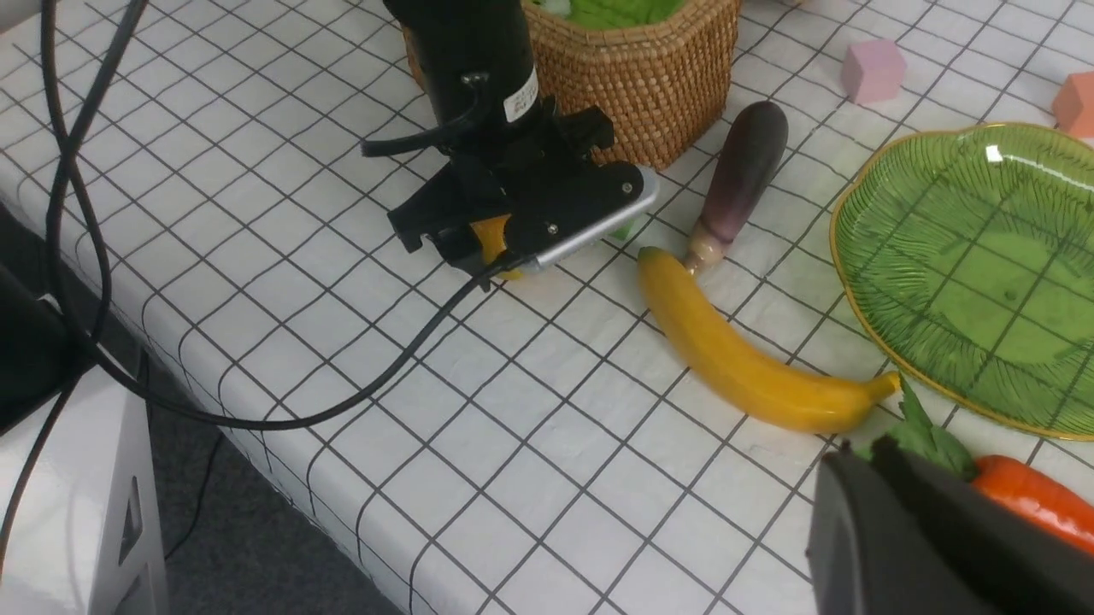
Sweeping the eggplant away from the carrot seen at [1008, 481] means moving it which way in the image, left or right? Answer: Left
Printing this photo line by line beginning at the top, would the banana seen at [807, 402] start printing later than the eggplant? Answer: Yes
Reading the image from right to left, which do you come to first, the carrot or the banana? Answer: The carrot
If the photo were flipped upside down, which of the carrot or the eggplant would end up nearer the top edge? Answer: The carrot
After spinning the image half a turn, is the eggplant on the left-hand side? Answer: Yes
